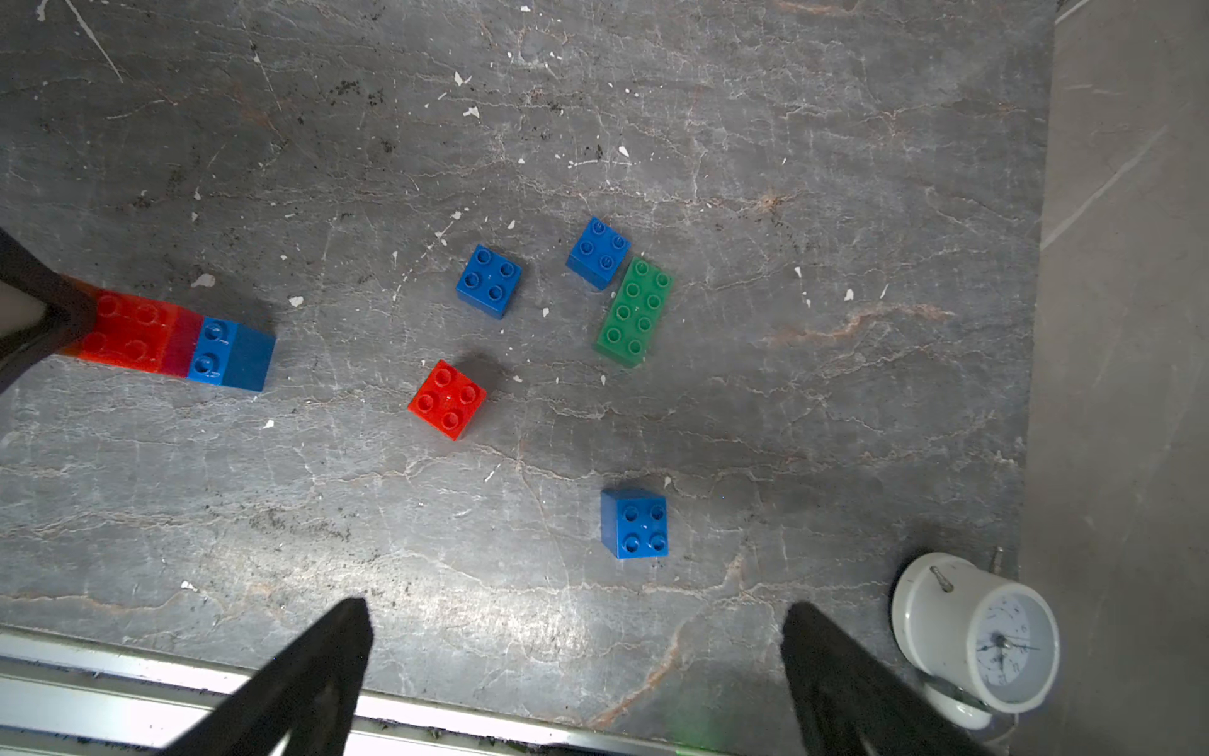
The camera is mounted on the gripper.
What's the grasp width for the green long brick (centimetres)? ~3.2 cm
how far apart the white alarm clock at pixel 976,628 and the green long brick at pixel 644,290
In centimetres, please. ~28.9 cm
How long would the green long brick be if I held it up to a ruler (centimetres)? ~6.6 cm
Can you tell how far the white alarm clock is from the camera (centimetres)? ~26.6 cm
